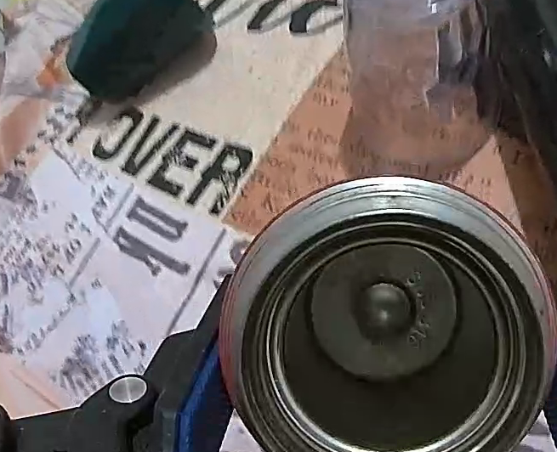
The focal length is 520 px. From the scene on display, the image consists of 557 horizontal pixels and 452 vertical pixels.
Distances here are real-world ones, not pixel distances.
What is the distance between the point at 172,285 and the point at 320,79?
0.14 m

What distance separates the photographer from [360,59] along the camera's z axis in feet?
0.69

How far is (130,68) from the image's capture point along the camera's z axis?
1.020 ft

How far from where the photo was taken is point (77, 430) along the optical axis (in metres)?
0.07

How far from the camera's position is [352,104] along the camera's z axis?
26.7 cm

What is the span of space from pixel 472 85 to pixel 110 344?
0.692ft

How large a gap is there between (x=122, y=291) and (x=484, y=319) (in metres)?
0.21

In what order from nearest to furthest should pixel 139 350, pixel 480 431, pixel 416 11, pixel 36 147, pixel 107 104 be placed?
pixel 480 431 → pixel 416 11 → pixel 139 350 → pixel 107 104 → pixel 36 147

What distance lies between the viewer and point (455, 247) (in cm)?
8.7

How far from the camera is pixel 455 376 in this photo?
9.4cm

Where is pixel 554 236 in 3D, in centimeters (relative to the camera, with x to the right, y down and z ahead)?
(11.6, 0.7, 20.2)

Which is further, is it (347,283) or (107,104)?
(107,104)

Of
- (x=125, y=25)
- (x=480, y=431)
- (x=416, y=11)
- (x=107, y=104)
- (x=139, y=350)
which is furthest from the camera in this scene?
(x=107, y=104)

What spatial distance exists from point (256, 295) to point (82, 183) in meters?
0.26

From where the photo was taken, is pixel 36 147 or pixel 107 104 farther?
pixel 36 147

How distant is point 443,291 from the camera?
93mm

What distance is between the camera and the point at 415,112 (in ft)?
0.72

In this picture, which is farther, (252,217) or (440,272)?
(252,217)

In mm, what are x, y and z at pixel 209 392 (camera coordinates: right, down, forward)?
(-13, 30, 90)

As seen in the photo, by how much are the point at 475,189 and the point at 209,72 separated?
18.6 cm

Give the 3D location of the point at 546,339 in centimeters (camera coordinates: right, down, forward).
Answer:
(4.4, 2.1, 8.0)

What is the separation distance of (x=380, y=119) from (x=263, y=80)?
0.326 ft

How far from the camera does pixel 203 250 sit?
258 millimetres
